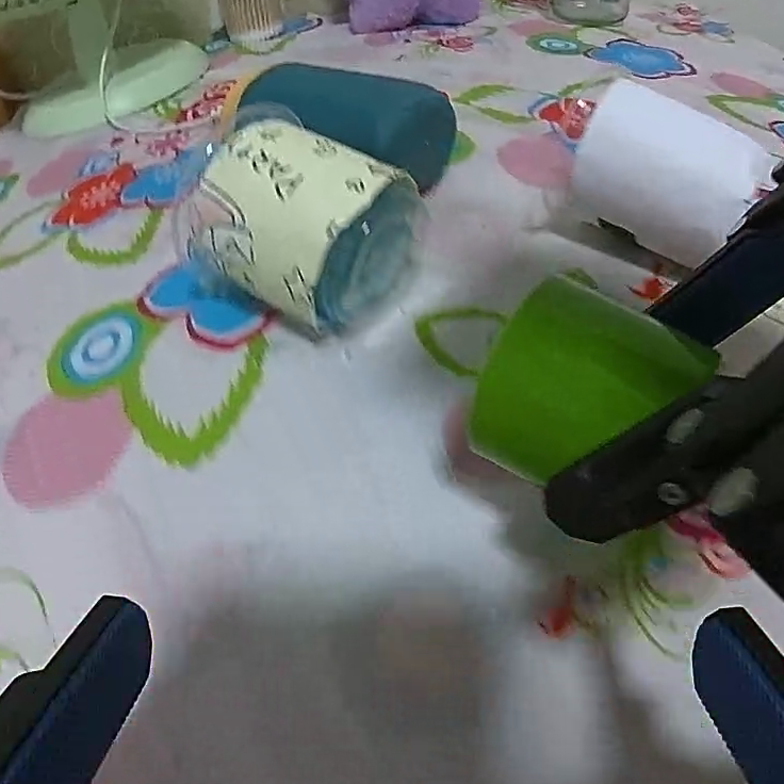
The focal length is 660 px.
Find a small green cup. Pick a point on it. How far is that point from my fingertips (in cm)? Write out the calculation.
Where the fingertips would meet: at (415, 585), depth ≈ 13.1 cm
Small green cup: at (580, 365), depth ≈ 14.1 cm
Ahead = object depth − fingertip depth = 14.1 − 13.1 = 1.0 cm
Right of the fingertips ≈ 3.6 cm
Down from the fingertips ≈ -4.5 cm
Straight-line distance = √(ahead² + right² + down²) = √(1.0² + 3.6² + (-4.5)²) = 5.8 cm
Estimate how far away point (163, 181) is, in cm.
34.3
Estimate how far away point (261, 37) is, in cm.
52.9
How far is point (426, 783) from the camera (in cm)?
13.9
